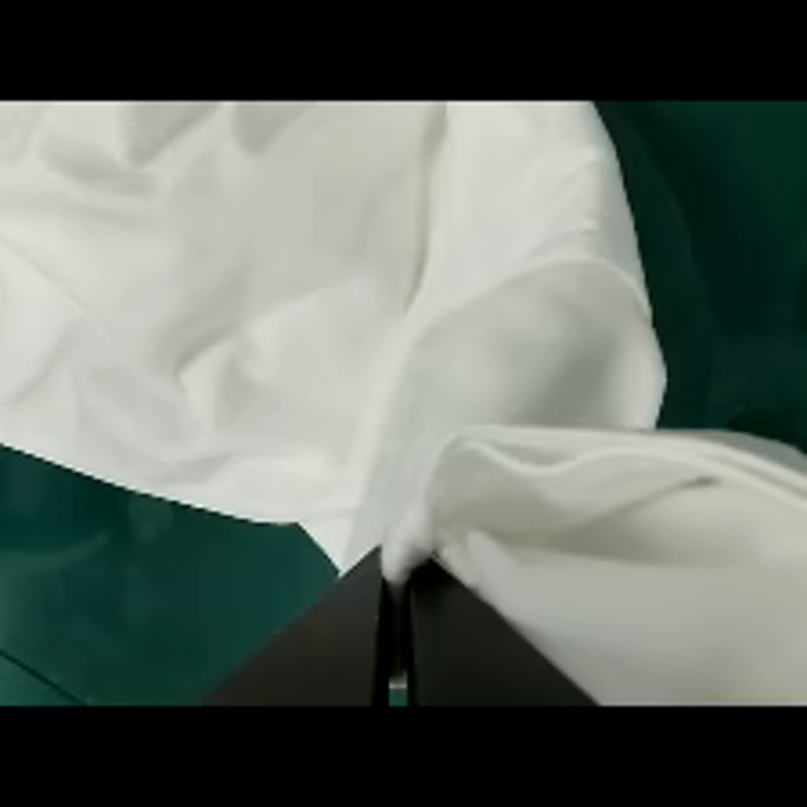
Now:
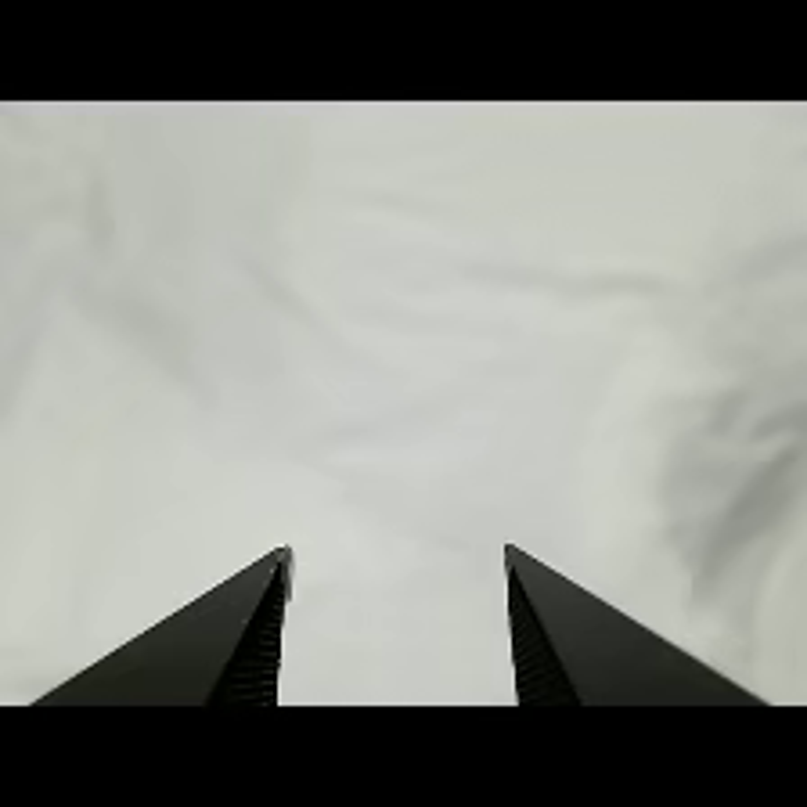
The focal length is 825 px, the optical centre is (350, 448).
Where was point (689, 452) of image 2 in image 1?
out of view
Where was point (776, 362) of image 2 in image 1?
out of view
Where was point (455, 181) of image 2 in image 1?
out of view
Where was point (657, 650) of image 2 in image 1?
on the gripper
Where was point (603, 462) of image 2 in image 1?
out of view
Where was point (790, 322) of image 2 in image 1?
out of view
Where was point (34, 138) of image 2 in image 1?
out of view
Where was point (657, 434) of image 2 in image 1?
out of view
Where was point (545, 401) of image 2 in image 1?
out of view
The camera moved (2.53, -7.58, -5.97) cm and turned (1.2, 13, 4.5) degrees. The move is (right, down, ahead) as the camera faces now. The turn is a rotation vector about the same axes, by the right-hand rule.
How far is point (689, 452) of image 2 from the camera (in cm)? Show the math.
In image 1: out of view, so can't triangulate
Depth ≈ 34.0 cm
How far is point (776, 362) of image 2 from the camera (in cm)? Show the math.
In image 1: out of view, so can't triangulate
Depth ≈ 33.0 cm
